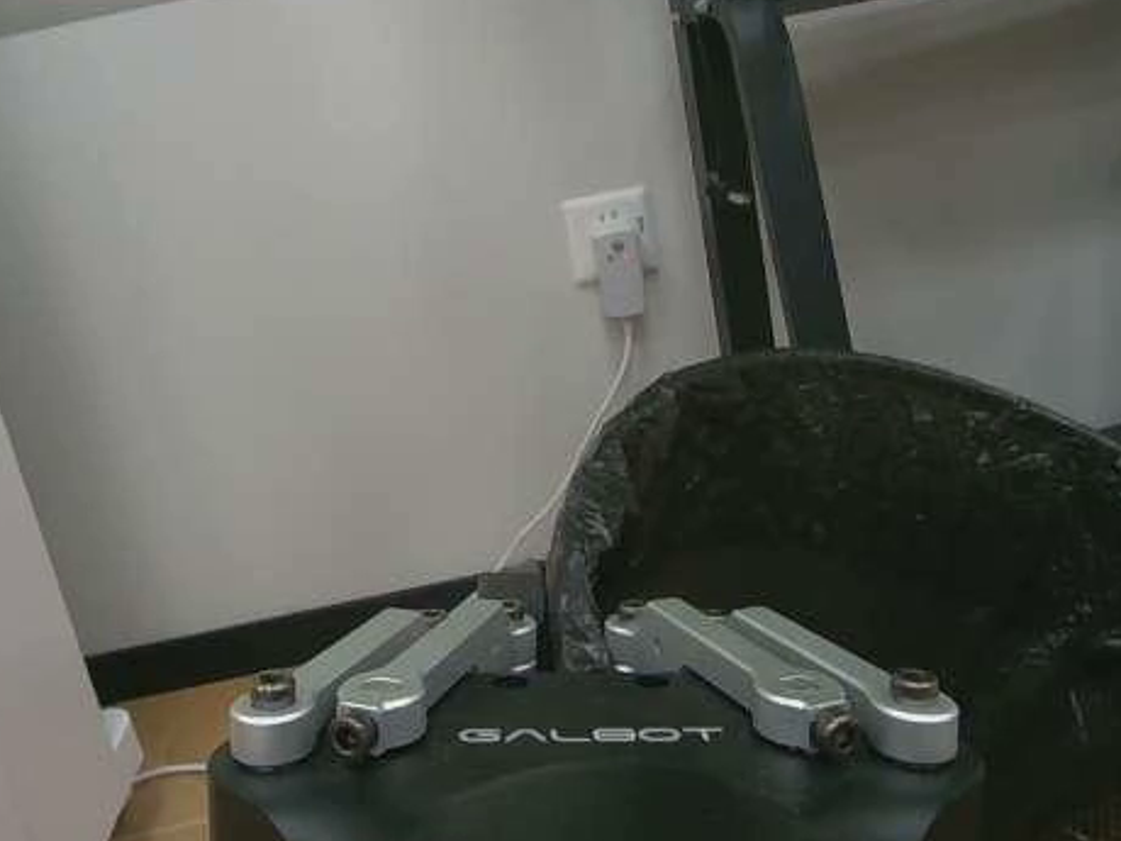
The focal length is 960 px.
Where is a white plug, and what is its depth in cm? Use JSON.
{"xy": [617, 247], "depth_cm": 94.1}
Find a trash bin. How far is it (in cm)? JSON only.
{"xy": [915, 513], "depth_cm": 29.3}
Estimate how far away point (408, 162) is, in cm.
93.8
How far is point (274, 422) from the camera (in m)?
0.992
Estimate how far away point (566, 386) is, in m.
1.002
